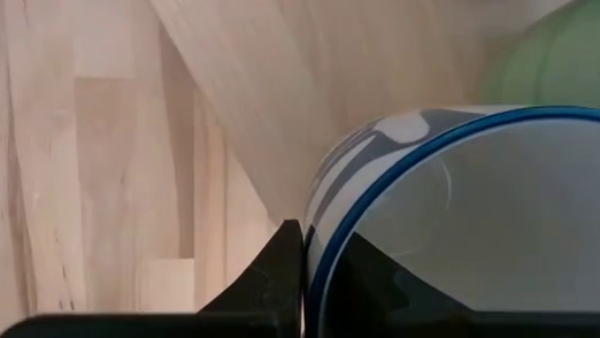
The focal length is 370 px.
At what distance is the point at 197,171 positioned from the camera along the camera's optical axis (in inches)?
12.48

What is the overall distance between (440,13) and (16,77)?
30.4 centimetres

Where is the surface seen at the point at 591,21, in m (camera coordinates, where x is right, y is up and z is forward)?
(0.099, 0.050, 0.131)

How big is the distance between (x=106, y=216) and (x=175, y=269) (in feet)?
0.25

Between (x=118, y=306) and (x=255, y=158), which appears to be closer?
(x=255, y=158)

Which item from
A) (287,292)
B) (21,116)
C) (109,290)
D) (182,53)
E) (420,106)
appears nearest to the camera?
(287,292)

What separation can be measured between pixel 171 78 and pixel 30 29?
11.1cm

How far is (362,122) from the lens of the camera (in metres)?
0.19

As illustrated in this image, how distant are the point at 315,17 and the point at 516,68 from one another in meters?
0.09

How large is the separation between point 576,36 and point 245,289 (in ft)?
0.47

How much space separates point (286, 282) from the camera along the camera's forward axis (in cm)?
6.8

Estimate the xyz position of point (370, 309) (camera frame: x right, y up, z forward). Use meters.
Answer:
(0.013, -0.025, 0.067)

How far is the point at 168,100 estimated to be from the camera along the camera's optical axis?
0.995ft

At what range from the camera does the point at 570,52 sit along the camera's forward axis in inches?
5.32

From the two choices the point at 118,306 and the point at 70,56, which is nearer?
the point at 70,56

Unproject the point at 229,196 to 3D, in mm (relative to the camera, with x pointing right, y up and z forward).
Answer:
(-63, -24, 326)

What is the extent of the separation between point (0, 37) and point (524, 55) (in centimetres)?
34.4

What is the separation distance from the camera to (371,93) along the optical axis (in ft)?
0.62

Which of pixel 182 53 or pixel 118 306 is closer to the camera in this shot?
pixel 182 53

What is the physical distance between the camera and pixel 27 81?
0.28 m

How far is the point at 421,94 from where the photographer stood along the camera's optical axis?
0.20 meters

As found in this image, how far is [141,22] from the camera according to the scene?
0.29 metres

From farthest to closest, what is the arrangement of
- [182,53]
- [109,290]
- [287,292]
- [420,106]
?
1. [109,290]
2. [420,106]
3. [182,53]
4. [287,292]
